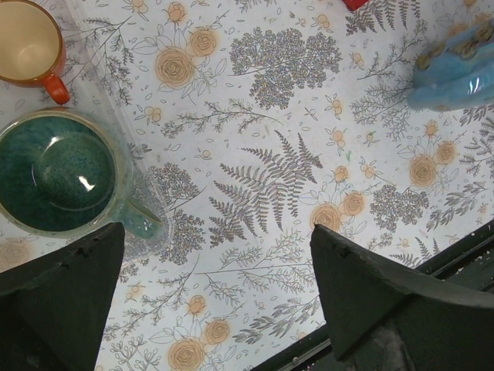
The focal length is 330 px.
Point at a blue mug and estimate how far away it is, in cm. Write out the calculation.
Position in the image: (478, 62)
Edges: (471, 27), (487, 103)
Apparent span = √((487 − 471)² + (103 − 27)²) = 78 px
Real span ≈ 7.8 cm
Distance = focal length × real span / apparent span = 330 × 7.8 / 78 = 33.0 cm
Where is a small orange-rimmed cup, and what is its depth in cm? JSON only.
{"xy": [19, 39], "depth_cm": 26.2}
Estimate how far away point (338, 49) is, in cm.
37.9
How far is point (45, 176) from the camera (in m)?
0.30
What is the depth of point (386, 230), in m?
0.41
